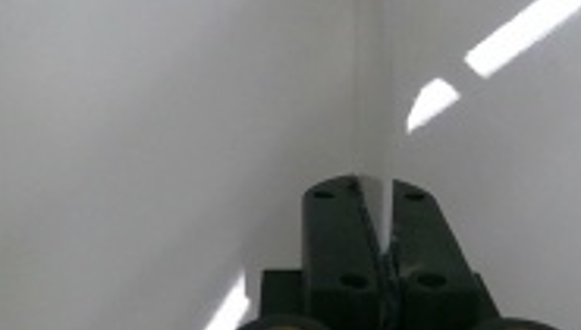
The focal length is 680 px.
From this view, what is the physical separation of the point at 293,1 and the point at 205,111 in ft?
0.12

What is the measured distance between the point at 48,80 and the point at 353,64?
0.08 m

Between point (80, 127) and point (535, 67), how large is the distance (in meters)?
0.12

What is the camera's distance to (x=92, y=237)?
179 millimetres

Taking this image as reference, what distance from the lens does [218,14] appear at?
0.17 metres

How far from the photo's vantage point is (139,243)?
0.18 meters

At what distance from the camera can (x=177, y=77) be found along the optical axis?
0.17 metres

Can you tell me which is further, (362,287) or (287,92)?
(287,92)

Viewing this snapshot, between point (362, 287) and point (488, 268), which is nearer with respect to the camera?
point (362, 287)

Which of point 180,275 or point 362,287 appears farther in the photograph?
point 180,275

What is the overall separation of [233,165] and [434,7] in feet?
0.20

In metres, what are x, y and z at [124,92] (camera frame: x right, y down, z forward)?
(-0.042, -0.018, 0.176)

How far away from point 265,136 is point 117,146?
3.8cm

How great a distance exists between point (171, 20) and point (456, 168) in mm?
80

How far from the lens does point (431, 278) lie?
86mm

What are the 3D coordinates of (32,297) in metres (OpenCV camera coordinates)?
(-0.068, 0.035, 0.181)

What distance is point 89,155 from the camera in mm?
178

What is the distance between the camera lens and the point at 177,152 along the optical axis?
0.17 meters

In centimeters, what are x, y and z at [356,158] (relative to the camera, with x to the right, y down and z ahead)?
(1.6, -0.1, 17.0)

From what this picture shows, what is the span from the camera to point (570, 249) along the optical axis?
163 millimetres

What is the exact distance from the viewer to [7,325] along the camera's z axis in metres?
0.18
